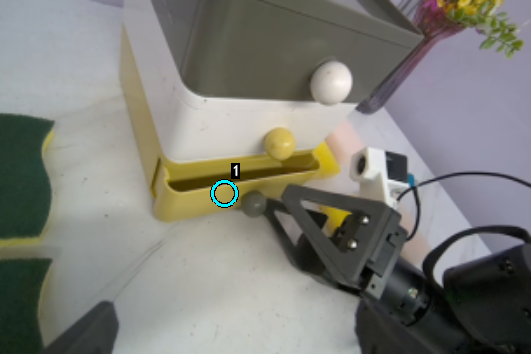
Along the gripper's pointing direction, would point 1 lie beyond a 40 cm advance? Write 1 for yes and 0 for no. 0
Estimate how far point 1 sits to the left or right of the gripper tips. left: 1.5 cm
